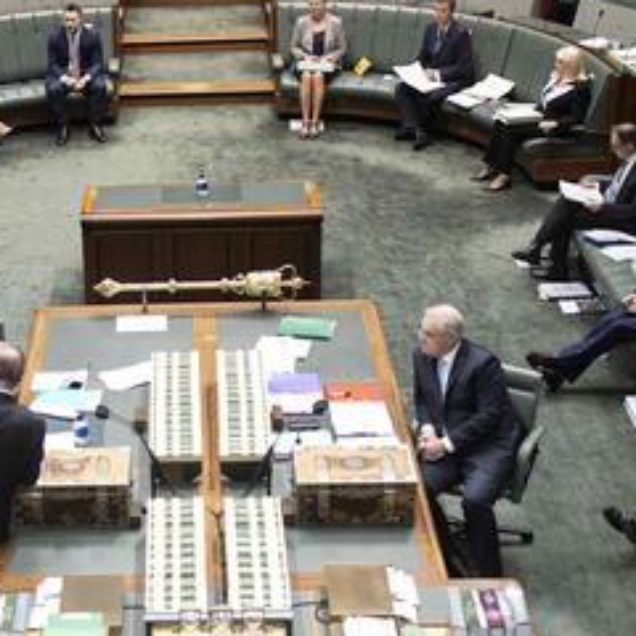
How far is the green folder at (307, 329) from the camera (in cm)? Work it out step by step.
Opposite edges: (278, 325), (336, 329)
True size ~ 29.6 cm
Size in pixels = sqrt((336 - 278)**2 + (329 - 325)**2) = 58 px
Focal length ~ 1460 px
Depth = focal length * true size / size in pixels = 1460 * 29.6 / 58 = 745.1 cm
